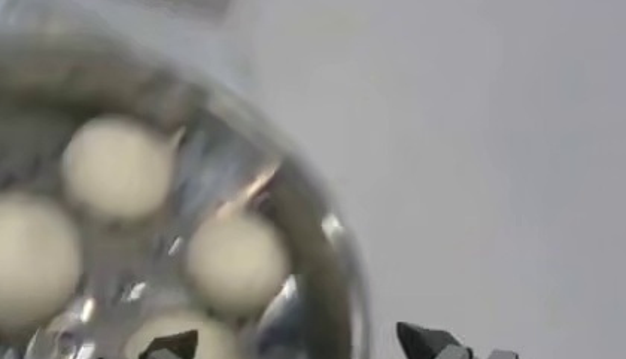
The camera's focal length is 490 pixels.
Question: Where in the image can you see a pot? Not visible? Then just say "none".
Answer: column 81, row 268

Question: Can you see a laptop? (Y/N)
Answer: N.

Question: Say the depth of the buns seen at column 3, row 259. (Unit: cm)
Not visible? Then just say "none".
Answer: 23.9

